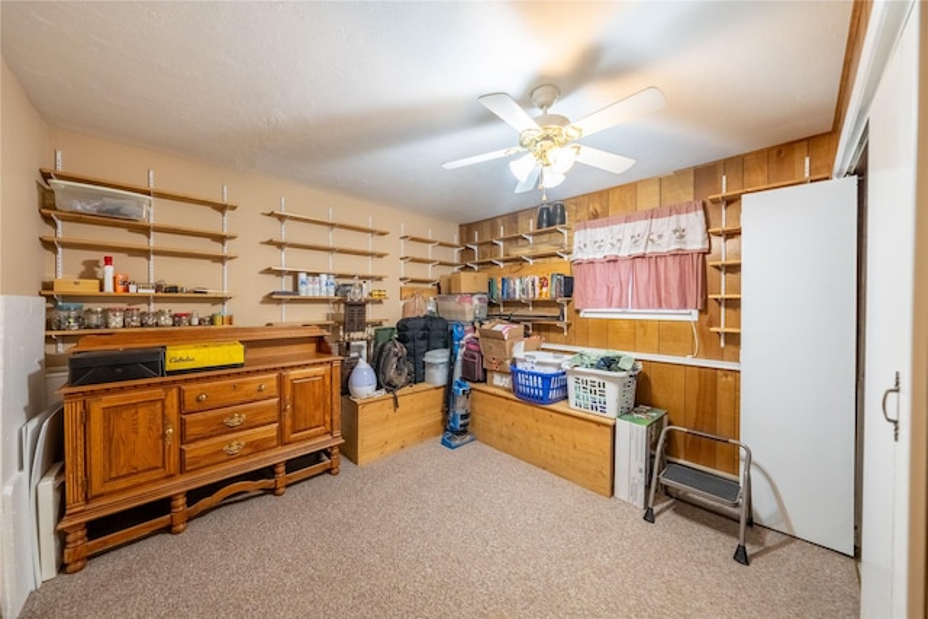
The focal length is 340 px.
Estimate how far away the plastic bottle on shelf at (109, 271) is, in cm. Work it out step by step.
Edges: (108, 255), (108, 293)
Actual size ≈ 26.6 cm
Size in pixels = 293 - 255 = 38 px
Depth = focal length × actual size / size in pixels = 340 × 26.6 / 38 = 238.0 cm
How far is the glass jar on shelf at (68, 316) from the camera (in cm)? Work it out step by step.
Edges: (49, 317), (83, 317)
Actual size ≈ 22.2 cm
Size in pixels = 83 - 49 = 34 px
Depth = focal length × actual size / size in pixels = 340 × 22.2 / 34 = 222.0 cm
